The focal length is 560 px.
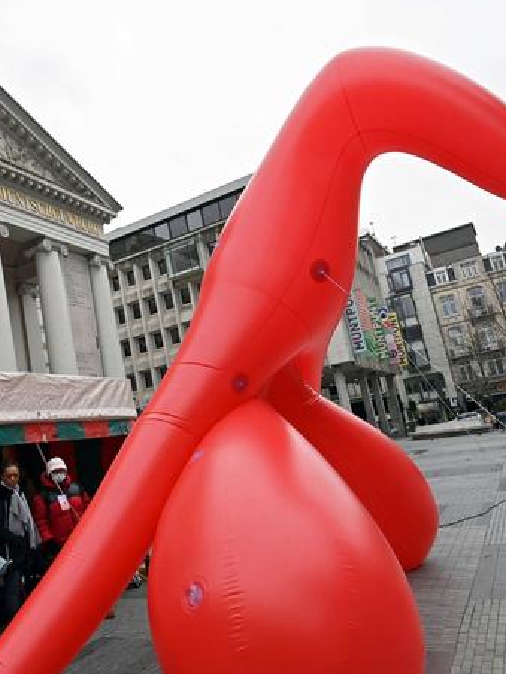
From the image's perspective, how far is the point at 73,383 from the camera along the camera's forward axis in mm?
9419

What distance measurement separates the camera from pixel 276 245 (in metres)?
4.70

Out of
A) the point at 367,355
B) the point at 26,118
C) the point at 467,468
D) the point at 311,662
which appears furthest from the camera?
the point at 367,355

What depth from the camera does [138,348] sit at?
160 feet

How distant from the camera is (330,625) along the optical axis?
299 cm

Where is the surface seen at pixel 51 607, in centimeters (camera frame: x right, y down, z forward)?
(-142, 191, 393)

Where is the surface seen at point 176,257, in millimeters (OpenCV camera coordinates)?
(-6376, -6660, 47412)

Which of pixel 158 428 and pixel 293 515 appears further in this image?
pixel 158 428

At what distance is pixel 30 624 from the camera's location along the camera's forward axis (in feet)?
12.8

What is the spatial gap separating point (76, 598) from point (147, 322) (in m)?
45.3

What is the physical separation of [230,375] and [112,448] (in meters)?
7.65

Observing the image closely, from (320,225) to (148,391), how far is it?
4464cm

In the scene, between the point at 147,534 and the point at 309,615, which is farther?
the point at 147,534

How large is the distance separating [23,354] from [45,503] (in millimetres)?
19824

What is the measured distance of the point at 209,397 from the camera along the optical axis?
4.54 meters

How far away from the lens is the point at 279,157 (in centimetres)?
496

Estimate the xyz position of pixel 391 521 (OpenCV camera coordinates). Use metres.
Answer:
(1.57, 2.09, 6.35)

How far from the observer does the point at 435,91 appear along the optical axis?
438 centimetres

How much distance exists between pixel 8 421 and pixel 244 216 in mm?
4980

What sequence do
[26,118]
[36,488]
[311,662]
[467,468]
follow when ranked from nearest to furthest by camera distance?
[311,662] → [36,488] → [467,468] → [26,118]

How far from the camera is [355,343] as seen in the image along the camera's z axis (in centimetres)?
3550

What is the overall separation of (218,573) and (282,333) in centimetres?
209

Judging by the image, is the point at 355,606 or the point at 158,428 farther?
the point at 158,428
